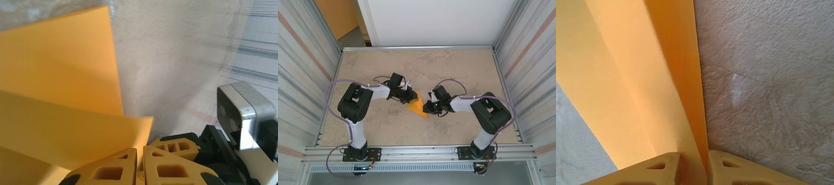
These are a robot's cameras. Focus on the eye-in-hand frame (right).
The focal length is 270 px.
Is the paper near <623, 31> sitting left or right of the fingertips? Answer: left
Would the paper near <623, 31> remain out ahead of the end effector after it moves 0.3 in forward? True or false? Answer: true
